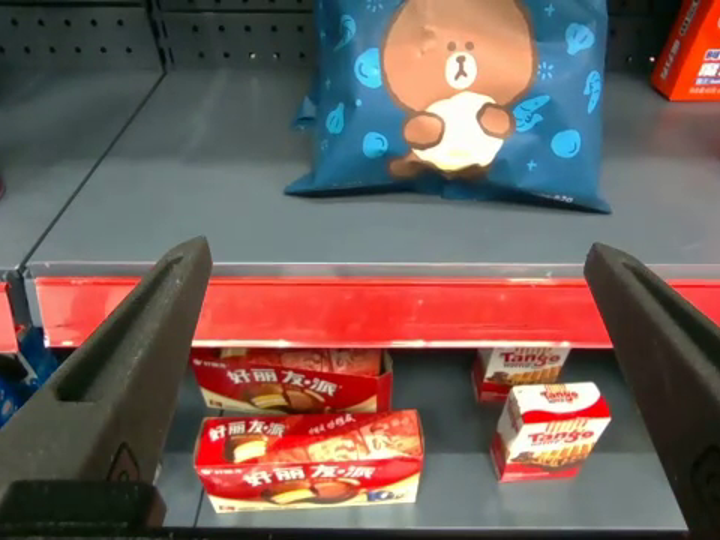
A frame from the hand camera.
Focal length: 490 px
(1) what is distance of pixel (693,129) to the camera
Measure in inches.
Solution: 15.3in.
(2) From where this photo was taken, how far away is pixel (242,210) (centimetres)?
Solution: 32.1cm.
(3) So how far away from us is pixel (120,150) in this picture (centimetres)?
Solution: 37.9cm.
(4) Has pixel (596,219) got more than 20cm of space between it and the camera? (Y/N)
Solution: Y.
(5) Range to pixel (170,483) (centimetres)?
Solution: 59.4cm.
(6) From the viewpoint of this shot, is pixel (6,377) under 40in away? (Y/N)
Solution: Y.
